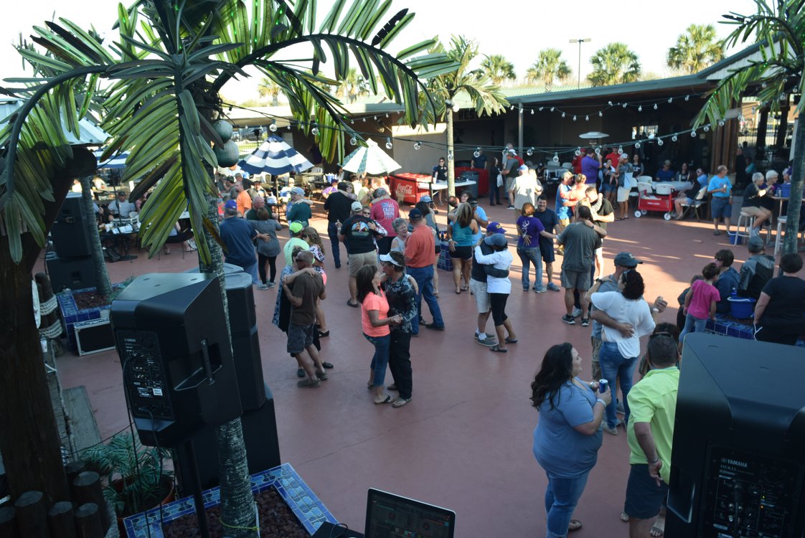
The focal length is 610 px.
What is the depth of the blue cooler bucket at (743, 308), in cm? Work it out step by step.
Edges: (728, 301), (755, 301)
Physical size ≈ 30.2 cm
Apparent size = 755 - 728 = 27 px
Distance = focal length × physical size / apparent size = 610 × 30.2 / 27 = 682.3 cm
